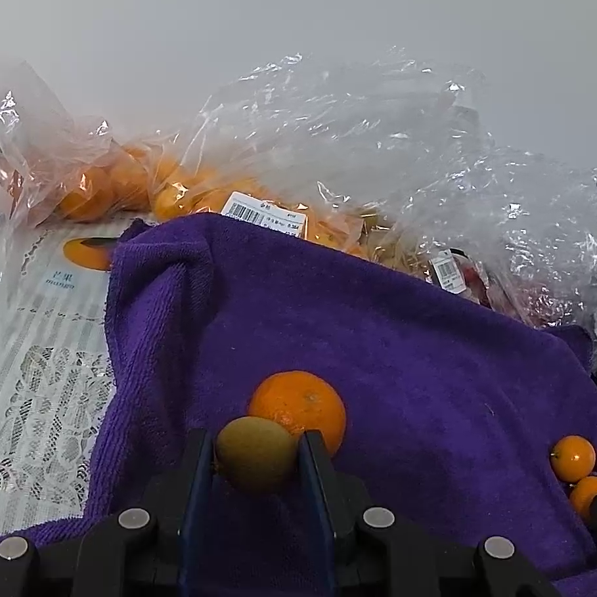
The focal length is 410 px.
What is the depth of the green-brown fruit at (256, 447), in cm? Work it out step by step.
Physical span ≈ 2.3 cm
Endpoints: (256, 417), (256, 493)
Span in pixels = 493 − 417 = 76 px
Distance = focal length × physical span ÷ span in pixels = 410 × 2.3 ÷ 76 = 12.4 cm
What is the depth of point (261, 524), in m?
0.137
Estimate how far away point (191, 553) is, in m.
0.075
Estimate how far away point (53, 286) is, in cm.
20.1
